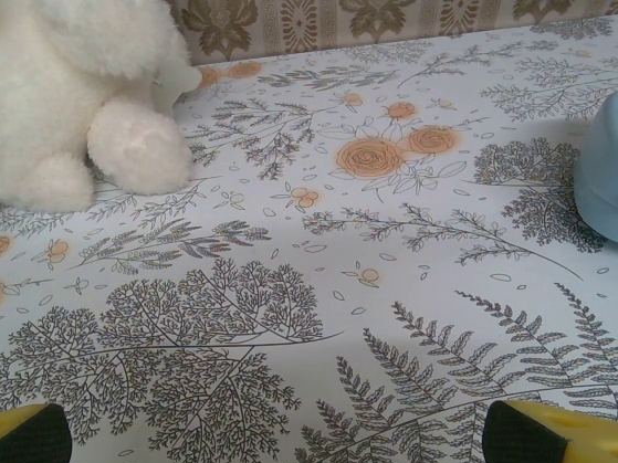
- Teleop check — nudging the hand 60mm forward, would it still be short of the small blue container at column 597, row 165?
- Yes
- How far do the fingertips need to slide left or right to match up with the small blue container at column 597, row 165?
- Right by 14.3cm
